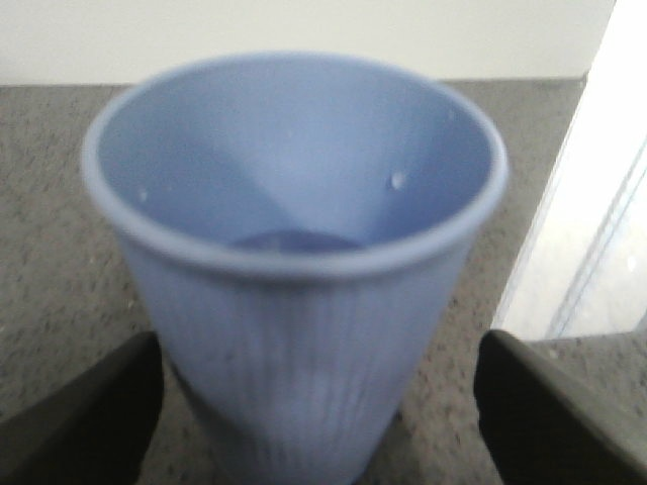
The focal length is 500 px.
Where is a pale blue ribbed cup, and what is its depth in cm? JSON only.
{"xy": [295, 199], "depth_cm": 15.1}
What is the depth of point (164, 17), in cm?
33.5
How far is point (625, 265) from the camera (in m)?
0.24
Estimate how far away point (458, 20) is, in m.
0.36
